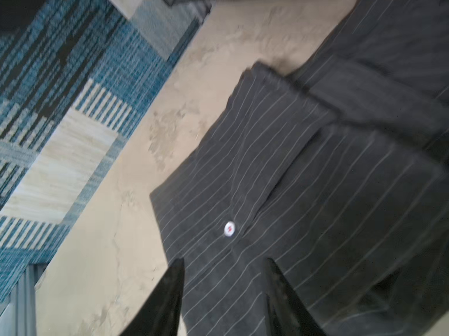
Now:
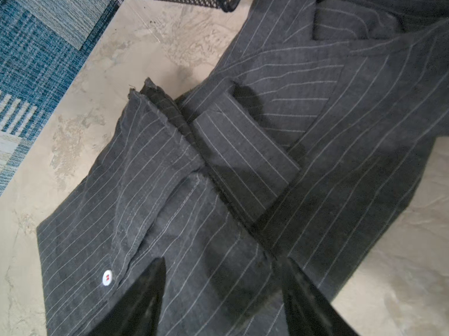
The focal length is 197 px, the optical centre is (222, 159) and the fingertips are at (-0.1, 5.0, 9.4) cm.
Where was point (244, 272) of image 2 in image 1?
[421, 194]
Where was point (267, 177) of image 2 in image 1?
[411, 125]
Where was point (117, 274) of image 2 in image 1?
[242, 223]
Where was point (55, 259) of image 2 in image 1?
[175, 215]
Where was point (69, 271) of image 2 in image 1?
[189, 225]
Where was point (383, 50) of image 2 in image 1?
out of view
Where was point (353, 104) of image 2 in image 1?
out of view
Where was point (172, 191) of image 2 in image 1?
[305, 143]
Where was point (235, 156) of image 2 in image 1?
[368, 111]
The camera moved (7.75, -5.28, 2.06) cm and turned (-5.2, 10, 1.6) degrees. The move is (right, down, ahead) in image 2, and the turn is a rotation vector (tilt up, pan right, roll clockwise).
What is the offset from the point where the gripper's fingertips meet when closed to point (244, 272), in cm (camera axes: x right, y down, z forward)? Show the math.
In image 1: (421, 194)
Lens distortion: small
Corrected for the turn = (421, 194) rotated by (5.2, -10, -1.6) degrees = (361, 168)
Parallax in x = 361 − 244 = 117 px
Pixels from centre = 361 − 222 = 139 px
Depth = (focal length × move right − pixels from centre × move ahead) / parallax = (197 × 7.75 − 139 × 2.06) / 117 = (1526.75 − 286.34) / 117 = 1240.41 / 117 = 10.6 cm
Right of the camera ≈ 1.2 cm
Down from the camera ≈ 5.7 cm
Offset = (right, down, depth) − fingertips = (1.2, 5.7, 10.6) − (-0.1, 5.0, 9.4) = (1.3, 0.7, 1.2) cm
Between the fingers? maybe
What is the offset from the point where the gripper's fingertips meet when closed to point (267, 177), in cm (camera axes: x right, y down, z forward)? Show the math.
In image 1: (411, 125)
Lens distortion: small
Corrected for the turn = (411, 125) rotated by (5.2, -10, -1.6) degrees = (356, 108)
Parallax in x = 356 − 267 = 89 px
Pixels from centre = 356 − 222 = 134 px
Depth = (focal length × move right − pixels from centre × move ahead) / parallax = (197 × 7.75 − 134 × 2.06) / 89 = (1526.75 − 276.04) / 89 = 1250.71 / 89 = 14.1 cm
Right of the camera = (x − centre x) × depth / focal length = (267 − 222) × 14.1 / 197 = 3.2 cm
Down from the camera = (y − centre y) × depth / focal length = (177 − 159) × 14.1 / 197 = 1.3 cm
Offset = (right, down, depth) − fingertips = (3.2, 1.3, 14.1) − (-0.1, 5.0, 9.4) = (3.3, -3.7, 4.7) cm
Between the fingers? no
